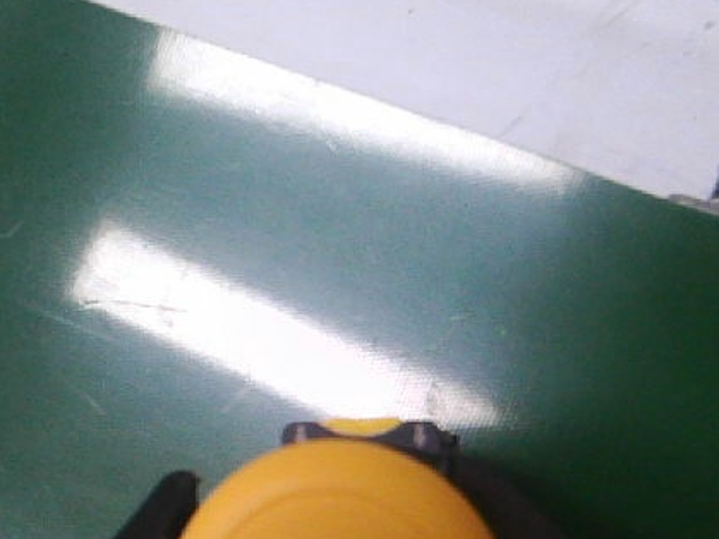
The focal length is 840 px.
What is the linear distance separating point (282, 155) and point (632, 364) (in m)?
0.071

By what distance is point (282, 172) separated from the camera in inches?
6.06

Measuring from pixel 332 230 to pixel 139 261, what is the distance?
1.45 inches

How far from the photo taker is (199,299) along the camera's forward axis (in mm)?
151

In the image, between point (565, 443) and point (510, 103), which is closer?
point (565, 443)

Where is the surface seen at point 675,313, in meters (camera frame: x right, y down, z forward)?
(0.051, 0.007, 0.137)

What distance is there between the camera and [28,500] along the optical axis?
15.1cm

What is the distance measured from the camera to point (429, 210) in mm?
147

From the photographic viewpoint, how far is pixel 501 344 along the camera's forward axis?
0.460ft

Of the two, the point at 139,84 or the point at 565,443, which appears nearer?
the point at 565,443

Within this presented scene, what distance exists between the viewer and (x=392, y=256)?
14.7cm

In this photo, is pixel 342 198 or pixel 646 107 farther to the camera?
pixel 646 107

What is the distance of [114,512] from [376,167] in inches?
3.05

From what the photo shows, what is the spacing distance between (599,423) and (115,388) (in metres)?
0.084

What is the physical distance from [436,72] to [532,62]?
0.030 m

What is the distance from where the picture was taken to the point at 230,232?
0.502ft

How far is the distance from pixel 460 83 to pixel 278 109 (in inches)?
4.92

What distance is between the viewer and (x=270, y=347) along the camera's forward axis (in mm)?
147

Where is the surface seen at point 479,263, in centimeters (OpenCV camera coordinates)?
(2.0, -0.1, 14.4)

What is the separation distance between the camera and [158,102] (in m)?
0.162

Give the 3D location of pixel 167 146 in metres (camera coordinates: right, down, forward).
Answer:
(-0.036, -0.023, 0.159)

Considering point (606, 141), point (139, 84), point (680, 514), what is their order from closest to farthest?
point (680, 514) → point (139, 84) → point (606, 141)

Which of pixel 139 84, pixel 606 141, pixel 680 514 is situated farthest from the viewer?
pixel 606 141
